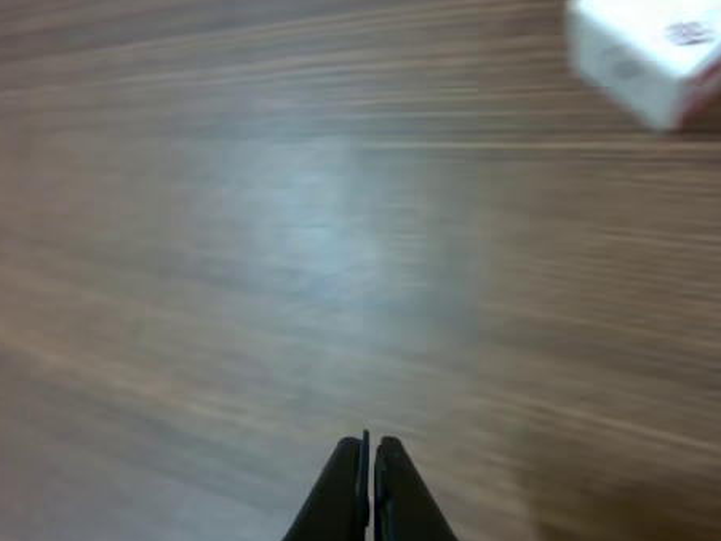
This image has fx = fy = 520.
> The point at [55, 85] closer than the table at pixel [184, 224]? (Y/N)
N
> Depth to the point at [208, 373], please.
~18.0cm
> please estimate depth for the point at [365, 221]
~16.1cm
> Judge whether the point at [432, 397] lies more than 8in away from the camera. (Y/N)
N
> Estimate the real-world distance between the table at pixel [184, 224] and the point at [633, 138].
~14.9cm
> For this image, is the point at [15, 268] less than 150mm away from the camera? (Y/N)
N
